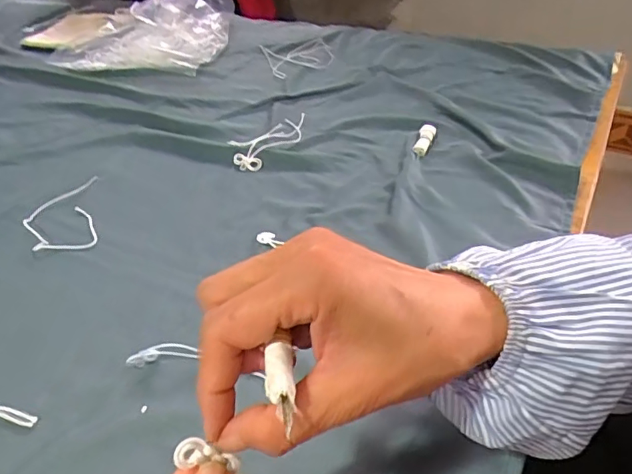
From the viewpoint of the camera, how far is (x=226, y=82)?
2.808 ft

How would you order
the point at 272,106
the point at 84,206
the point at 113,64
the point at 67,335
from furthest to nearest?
the point at 113,64
the point at 272,106
the point at 84,206
the point at 67,335

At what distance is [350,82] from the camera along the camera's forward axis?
85.6 cm

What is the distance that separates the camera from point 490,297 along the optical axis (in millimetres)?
232

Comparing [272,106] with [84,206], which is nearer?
[84,206]

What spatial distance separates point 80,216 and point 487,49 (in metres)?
0.69

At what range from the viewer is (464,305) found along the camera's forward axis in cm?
22.7

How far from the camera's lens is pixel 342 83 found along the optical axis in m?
0.85

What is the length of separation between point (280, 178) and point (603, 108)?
1.504ft

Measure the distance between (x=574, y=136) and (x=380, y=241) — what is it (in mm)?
330

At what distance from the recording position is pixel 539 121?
698mm

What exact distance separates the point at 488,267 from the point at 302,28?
899mm

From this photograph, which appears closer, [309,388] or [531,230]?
[309,388]

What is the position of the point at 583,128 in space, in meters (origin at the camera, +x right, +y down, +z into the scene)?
(0.345, -0.139, 0.671)

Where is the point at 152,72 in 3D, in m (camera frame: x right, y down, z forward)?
(-0.280, -0.281, 0.891)

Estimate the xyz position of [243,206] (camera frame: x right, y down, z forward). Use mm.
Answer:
(-80, -34, 581)

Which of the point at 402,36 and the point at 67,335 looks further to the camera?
the point at 402,36

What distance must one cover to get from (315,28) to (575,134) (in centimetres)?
56.3

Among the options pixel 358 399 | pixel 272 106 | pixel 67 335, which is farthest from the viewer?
pixel 272 106

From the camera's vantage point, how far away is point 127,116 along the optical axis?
756mm

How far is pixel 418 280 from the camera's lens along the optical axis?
0.23 m

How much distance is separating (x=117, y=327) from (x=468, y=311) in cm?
32.6

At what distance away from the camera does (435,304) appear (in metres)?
0.22
